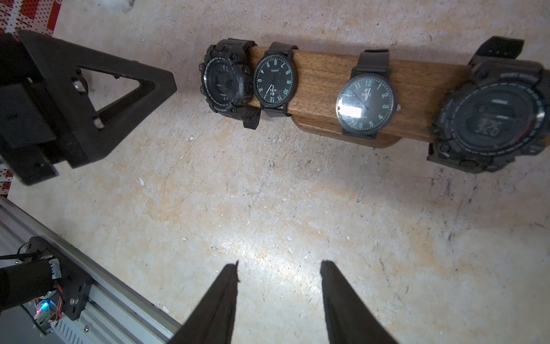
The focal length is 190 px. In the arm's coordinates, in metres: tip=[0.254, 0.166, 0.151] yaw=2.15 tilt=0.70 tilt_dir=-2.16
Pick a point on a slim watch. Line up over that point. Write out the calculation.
Slim watch: at (276, 75)
Where the gripper would land: (315, 235)
Offset right in the picture ≈ -0.018 m
Offset up in the picture ≈ 0.135 m
Picture right, in the arm's axes = (cos(yaw), sin(yaw)) = (cos(2.15), sin(2.15)) = (-0.547, 0.837)
Picture up, in the arm's axes = (-sin(yaw), cos(yaw)) = (-0.837, -0.547)
Move = offset right · picture right + offset up · picture up = -0.018 · (-0.547, 0.837) + 0.135 · (-0.837, -0.547) = (-0.103, -0.089) m
New position = tip + move = (0.254, 0.166) + (-0.103, -0.089) = (0.151, 0.077) m
Length of the move = √((-0.103)² + (-0.089)²) = 0.136 m
Lined up before the move (within 0.02 m)? 0.136 ≥ 0.02, so no
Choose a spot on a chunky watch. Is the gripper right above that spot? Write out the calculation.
Chunky watch: at (226, 87)
Where the gripper would land: (315, 235)
Offset right in the picture ≈ -0.063 m
Offset up in the picture ≈ 0.130 m
Picture right, in the arm's axes = (cos(yaw), sin(yaw)) = (cos(2.15), sin(2.15)) = (-0.547, 0.837)
Picture up, in the arm's axes = (-sin(yaw), cos(yaw)) = (-0.837, -0.547)
Move = offset right · picture right + offset up · picture up = -0.063 · (-0.547, 0.837) + 0.130 · (-0.837, -0.547) = (-0.074, -0.124) m
New position = tip + move = (0.254, 0.166) + (-0.074, -0.124) = (0.180, 0.042) m
Length of the move = √((-0.074)² + (-0.124)²) = 0.144 m
Lined up (within 0.02 m)? 0.144 ≥ 0.02, so no
